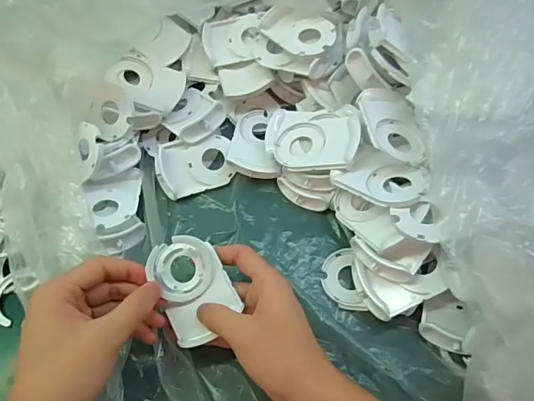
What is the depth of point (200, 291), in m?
0.309
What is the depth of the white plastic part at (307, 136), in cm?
40.4
